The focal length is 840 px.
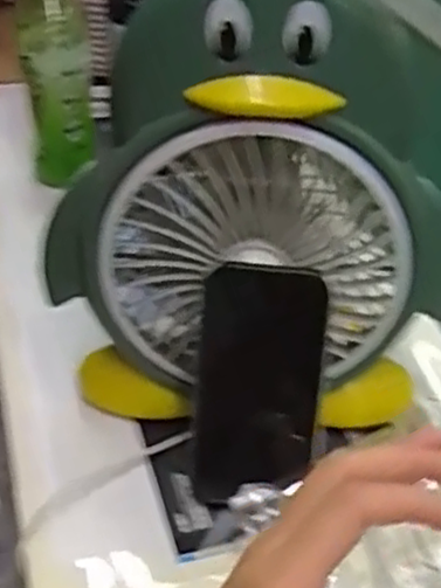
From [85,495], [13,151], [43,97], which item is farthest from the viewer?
[13,151]

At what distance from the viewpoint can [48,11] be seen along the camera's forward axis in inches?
28.83

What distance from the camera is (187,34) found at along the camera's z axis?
477mm

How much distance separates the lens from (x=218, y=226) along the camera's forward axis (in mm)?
496

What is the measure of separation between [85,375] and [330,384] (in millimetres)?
170

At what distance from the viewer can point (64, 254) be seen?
53.6cm

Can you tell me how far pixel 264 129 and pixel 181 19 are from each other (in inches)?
2.97

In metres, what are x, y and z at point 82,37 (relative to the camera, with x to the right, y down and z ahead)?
(-0.118, -0.219, 0.736)

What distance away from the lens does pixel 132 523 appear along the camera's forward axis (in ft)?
1.645

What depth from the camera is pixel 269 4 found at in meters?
0.433

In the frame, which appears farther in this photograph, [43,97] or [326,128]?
[43,97]

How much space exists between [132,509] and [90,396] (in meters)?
0.101

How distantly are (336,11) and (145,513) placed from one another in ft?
1.006

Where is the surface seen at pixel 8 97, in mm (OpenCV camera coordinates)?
(-241, -224, 982)

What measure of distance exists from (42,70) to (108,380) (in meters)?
0.309

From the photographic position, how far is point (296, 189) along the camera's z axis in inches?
18.85

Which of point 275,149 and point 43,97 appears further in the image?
point 43,97

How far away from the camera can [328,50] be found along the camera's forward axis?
1.472 feet

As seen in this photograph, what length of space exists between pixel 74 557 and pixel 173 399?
0.123m

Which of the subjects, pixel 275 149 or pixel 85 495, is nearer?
pixel 275 149

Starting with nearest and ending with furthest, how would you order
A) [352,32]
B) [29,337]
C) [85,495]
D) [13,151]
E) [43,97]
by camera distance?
[352,32]
[85,495]
[29,337]
[43,97]
[13,151]

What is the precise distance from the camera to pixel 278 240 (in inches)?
19.37

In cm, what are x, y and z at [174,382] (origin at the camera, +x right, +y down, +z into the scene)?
(-3.0, 5.9, 55.3)
